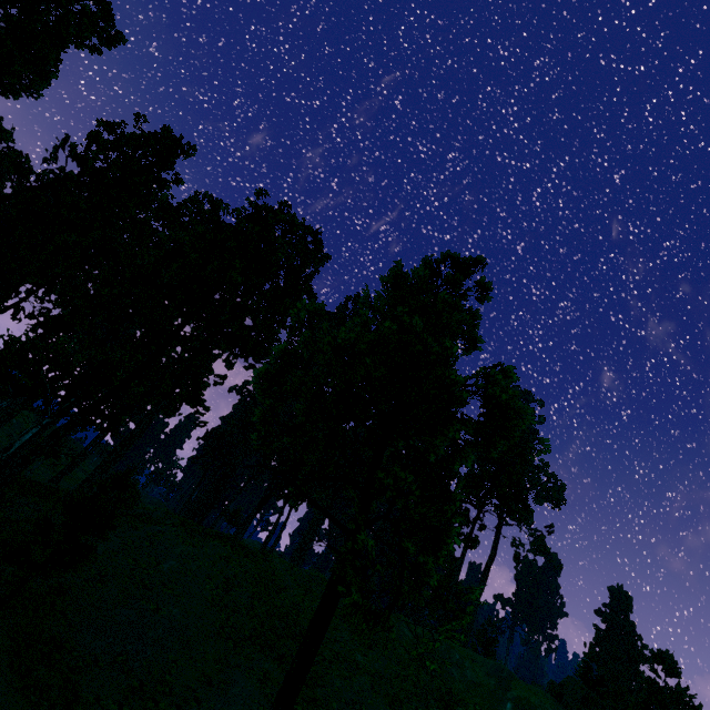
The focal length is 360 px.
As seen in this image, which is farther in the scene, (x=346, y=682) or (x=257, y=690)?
(x=346, y=682)

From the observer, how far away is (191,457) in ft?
202

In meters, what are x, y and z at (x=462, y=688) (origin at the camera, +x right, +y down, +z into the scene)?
(8.54, 26.60, 28.33)

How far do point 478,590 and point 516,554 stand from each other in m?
74.9

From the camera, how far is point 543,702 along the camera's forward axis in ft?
92.1

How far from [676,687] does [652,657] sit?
2622 mm

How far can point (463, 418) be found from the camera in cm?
1032

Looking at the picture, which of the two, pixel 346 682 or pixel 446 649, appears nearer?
pixel 346 682

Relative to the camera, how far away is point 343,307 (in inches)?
2404

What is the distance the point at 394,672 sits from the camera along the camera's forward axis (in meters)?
26.1

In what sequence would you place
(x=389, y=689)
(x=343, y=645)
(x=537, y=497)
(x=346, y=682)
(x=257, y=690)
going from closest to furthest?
1. (x=257, y=690)
2. (x=346, y=682)
3. (x=389, y=689)
4. (x=343, y=645)
5. (x=537, y=497)

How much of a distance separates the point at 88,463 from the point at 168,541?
68.6 meters

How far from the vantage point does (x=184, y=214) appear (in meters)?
45.7

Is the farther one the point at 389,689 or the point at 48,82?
the point at 48,82

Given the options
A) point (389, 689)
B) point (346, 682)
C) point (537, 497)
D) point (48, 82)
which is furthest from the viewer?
point (537, 497)

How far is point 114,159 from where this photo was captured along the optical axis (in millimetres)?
26203

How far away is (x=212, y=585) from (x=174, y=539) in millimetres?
4148

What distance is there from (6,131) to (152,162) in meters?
9.14

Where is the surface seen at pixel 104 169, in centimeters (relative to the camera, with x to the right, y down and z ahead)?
(-1962, -1457, 2784)

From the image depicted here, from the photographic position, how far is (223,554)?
25.1 metres

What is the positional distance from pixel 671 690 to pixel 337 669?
34333 mm

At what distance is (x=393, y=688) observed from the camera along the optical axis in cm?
2450

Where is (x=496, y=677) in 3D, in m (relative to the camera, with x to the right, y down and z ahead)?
(12.09, 27.55, 30.34)
